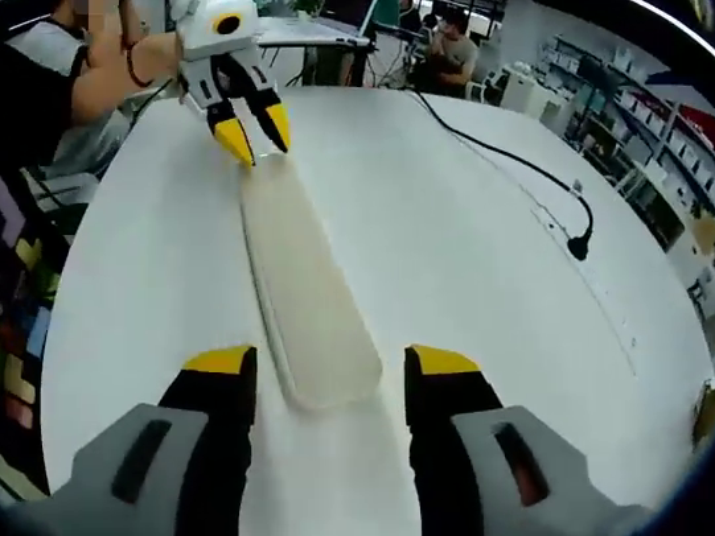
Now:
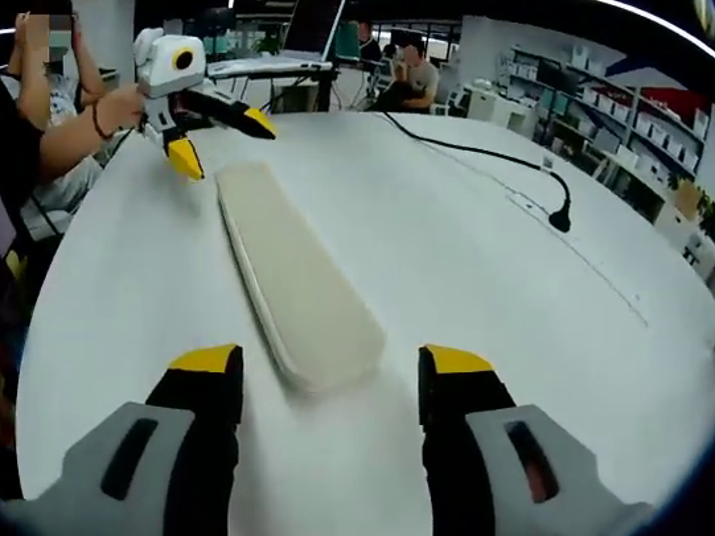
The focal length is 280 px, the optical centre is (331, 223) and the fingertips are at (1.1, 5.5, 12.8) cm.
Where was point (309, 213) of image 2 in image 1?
[330, 212]
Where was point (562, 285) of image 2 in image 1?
[564, 321]
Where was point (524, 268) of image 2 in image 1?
[531, 299]
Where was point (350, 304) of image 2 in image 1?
[351, 327]
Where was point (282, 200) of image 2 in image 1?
[303, 202]
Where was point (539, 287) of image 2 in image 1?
[542, 321]
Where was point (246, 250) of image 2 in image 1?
[259, 257]
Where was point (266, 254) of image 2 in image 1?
[277, 263]
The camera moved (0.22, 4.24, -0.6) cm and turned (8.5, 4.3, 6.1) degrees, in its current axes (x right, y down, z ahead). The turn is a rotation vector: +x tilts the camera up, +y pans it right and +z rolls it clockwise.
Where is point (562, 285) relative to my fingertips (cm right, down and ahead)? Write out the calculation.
Same point in image 1: (564, 321)
Lens distortion: too large to triangulate
Estimated depth ≈ 20.4 cm
Right of the camera ≈ 23.2 cm
Down from the camera ≈ 6.2 cm
Offset = (right, down, depth) − fingertips = (23.2, 6.2, 20.4) − (1.1, 5.5, 12.8) = (22.1, 0.7, 7.6) cm
Between the fingers? no
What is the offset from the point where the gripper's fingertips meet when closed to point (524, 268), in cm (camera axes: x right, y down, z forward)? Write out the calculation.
Same point in image 1: (531, 299)
Lens distortion: too large to triangulate
Estimated depth ≈ 22.3 cm
Right of the camera ≈ 18.8 cm
Down from the camera ≈ 4.4 cm
Offset = (right, down, depth) − fingertips = (18.8, 4.4, 22.3) − (1.1, 5.5, 12.8) = (17.7, -1.1, 9.5) cm
Between the fingers? no
